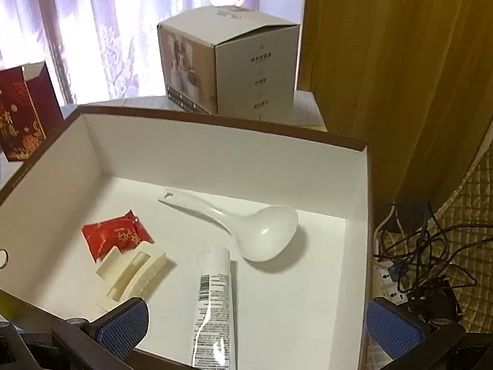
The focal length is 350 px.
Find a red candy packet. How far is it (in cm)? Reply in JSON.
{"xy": [117, 237], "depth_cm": 35.7}
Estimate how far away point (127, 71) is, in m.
1.376
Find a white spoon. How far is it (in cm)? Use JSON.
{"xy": [251, 225], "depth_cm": 38.6}
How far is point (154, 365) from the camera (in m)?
0.198
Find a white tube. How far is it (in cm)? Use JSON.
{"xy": [215, 305], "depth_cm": 31.4}
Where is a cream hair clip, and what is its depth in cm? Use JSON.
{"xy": [135, 268], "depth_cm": 34.0}
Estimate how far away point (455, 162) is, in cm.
78.8
